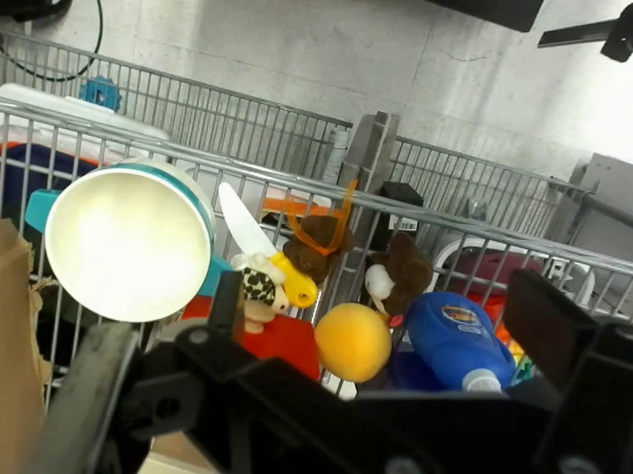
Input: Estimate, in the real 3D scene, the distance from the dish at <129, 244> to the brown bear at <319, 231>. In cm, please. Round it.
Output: About 17 cm.
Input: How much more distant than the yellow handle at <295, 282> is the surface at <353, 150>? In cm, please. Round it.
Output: About 56 cm.
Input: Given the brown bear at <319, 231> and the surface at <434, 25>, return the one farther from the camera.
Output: The surface at <434, 25>.
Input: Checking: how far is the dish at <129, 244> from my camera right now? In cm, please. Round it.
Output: About 42 cm.
